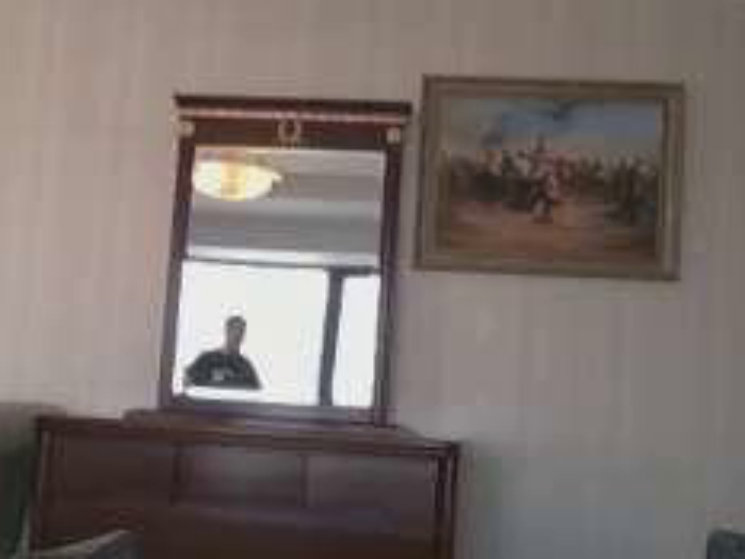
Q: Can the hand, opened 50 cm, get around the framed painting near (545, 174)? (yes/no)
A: no
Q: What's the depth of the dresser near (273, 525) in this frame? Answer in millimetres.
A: 3378 mm
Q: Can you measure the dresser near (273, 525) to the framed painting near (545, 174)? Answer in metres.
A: 1.359 m
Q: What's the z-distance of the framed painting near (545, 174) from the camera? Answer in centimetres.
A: 387.3 cm
